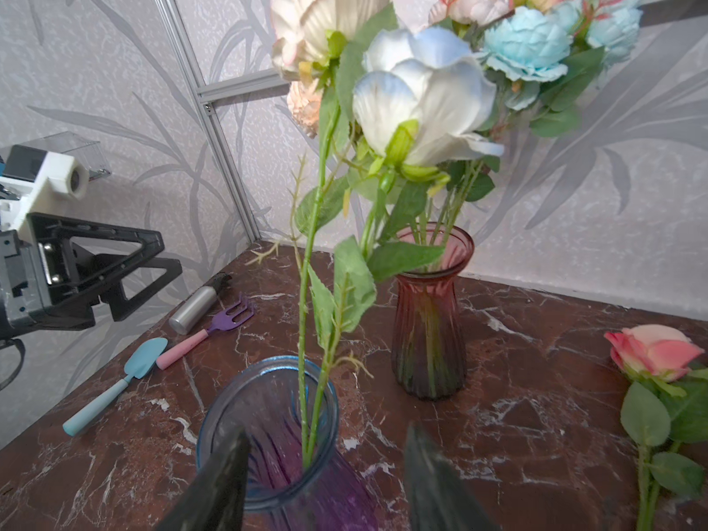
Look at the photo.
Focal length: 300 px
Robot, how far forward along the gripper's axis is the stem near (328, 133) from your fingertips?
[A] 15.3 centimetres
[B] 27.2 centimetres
A
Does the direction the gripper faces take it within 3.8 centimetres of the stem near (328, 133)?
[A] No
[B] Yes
A
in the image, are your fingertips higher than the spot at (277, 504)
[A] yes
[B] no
A
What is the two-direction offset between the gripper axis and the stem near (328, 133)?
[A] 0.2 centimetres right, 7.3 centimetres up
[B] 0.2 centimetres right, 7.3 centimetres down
A
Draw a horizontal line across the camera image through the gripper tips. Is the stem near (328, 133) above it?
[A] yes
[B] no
A
